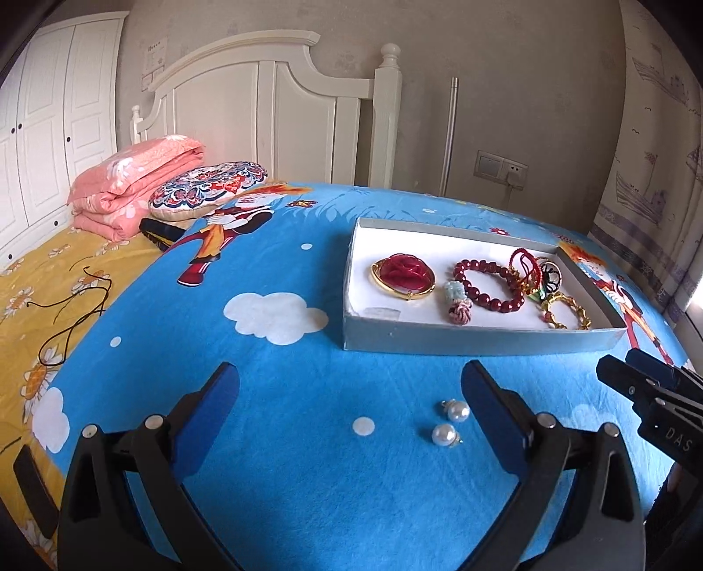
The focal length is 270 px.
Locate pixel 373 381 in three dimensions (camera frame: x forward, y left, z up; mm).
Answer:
(168, -15, -60)

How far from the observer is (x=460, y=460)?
122 millimetres

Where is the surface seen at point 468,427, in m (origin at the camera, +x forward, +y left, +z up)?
(0.140, -0.072, -0.085)

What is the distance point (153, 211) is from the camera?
1.876 ft

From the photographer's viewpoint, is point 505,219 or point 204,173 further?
point 204,173

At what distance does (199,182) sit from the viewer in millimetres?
604

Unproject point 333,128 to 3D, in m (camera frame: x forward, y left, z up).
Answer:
(0.776, 0.056, 0.528)

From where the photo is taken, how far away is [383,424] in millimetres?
144

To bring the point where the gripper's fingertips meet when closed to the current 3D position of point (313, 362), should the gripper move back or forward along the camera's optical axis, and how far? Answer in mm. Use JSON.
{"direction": "forward", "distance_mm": 48}

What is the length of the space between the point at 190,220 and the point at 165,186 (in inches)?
6.49

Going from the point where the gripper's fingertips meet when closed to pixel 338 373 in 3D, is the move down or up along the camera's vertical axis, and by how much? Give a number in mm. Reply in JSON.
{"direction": "down", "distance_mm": 21}

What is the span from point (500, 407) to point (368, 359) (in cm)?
11.7

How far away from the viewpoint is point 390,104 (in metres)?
0.66

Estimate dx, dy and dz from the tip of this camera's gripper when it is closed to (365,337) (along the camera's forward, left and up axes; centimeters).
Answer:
(4.6, -1.0, 0.3)

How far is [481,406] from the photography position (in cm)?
8.6

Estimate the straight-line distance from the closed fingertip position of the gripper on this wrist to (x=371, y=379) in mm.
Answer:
48

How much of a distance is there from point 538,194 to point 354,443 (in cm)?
92.1

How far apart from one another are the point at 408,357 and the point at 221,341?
139mm

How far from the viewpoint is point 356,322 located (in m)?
0.17

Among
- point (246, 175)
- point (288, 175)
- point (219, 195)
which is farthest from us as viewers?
point (288, 175)

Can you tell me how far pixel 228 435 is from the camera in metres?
0.13

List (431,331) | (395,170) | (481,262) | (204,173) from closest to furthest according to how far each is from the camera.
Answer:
1. (431,331)
2. (481,262)
3. (204,173)
4. (395,170)

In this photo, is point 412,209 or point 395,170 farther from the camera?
point 395,170

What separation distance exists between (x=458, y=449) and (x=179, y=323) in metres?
0.23

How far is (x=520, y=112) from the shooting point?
22.86 inches

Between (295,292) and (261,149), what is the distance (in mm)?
894

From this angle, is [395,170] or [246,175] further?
[395,170]
